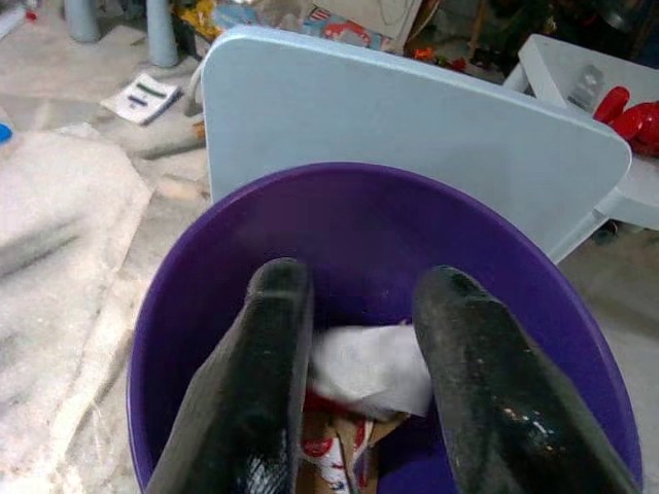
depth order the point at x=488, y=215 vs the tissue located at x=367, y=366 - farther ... the tissue located at x=367, y=366
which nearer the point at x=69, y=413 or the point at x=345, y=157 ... the point at x=345, y=157
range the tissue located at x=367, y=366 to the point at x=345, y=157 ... 19.5 cm
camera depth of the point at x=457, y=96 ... 30.7 cm
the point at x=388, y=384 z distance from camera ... 38.7 cm
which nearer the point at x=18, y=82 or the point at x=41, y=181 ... the point at x=41, y=181
